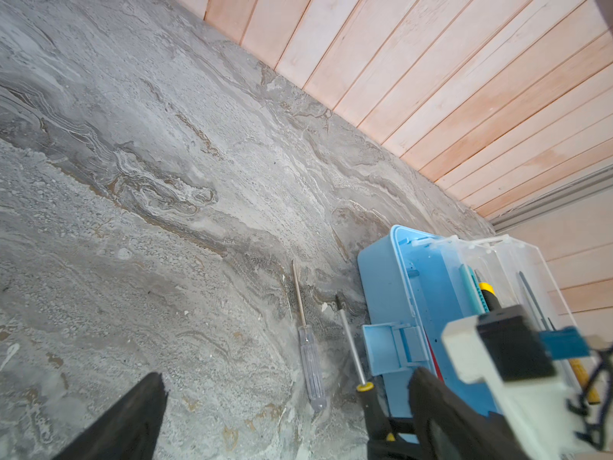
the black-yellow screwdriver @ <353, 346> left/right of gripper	Right.
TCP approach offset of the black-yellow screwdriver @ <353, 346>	0.151 meters.
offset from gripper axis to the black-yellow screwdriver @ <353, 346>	0.080 meters to the right / 0.151 meters down.
